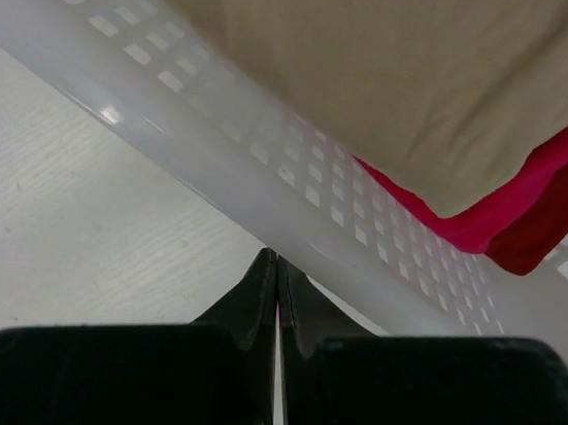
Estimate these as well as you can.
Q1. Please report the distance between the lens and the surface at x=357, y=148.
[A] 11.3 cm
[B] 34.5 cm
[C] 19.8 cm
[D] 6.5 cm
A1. [C] 19.8 cm

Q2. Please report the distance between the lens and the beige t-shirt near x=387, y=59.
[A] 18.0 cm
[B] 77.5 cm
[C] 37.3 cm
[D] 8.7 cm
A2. [A] 18.0 cm

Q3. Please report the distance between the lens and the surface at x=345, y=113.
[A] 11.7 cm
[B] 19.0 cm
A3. [B] 19.0 cm

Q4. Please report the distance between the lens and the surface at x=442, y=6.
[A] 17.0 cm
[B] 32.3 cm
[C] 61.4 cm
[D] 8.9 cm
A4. [A] 17.0 cm

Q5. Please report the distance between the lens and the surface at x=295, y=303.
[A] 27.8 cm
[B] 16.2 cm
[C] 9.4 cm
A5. [C] 9.4 cm

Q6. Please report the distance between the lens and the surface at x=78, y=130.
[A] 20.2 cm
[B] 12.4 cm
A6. [A] 20.2 cm

